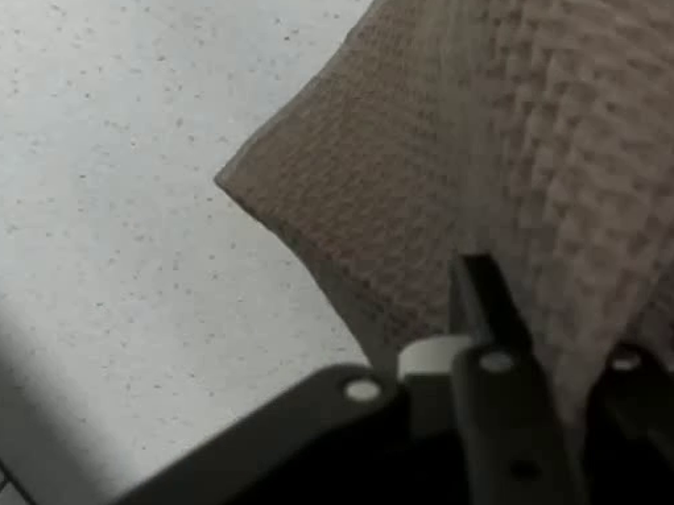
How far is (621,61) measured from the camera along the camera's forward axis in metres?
0.14

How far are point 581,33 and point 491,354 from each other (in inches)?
1.86

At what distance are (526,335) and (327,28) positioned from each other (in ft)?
0.94

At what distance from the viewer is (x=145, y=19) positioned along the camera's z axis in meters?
0.42

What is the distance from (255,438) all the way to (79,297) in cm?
40.7

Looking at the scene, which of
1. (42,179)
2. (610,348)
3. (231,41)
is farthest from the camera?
(42,179)

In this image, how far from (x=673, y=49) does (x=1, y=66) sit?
15.04 inches

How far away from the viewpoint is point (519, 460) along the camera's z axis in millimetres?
101

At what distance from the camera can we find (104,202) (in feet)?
1.54

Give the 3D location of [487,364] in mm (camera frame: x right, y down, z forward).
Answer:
(20, 15, 128)

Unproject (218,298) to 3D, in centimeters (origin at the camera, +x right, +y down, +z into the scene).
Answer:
(-5.9, 2.3, 47.8)

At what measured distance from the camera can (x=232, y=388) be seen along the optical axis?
500 mm

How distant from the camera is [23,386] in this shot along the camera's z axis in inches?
21.11

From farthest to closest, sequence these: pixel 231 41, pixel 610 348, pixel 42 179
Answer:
1. pixel 42 179
2. pixel 231 41
3. pixel 610 348

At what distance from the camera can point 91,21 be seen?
431 mm

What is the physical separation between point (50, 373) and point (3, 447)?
6.9 centimetres

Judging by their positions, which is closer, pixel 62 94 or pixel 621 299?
pixel 621 299

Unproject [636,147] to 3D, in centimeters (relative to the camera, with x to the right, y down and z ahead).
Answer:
(4.1, -1.5, 13.4)

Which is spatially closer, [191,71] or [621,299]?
[621,299]

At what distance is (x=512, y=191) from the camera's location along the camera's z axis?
0.14 meters

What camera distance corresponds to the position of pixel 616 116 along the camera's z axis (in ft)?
0.44

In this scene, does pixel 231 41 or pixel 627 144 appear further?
pixel 231 41

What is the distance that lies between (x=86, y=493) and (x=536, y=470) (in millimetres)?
504
